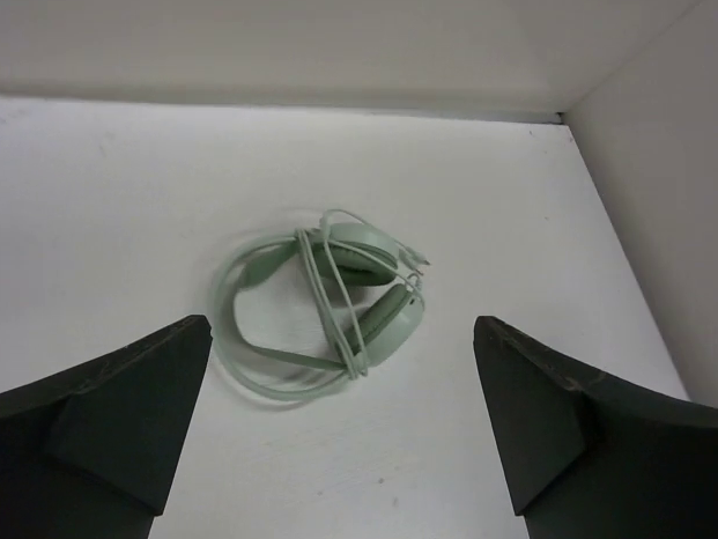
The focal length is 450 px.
How far does the camera sit from the headphones in metres?
0.55 metres.
what's the real distance point (276,509) to point (9,442)
Give it in metres.
0.44 metres
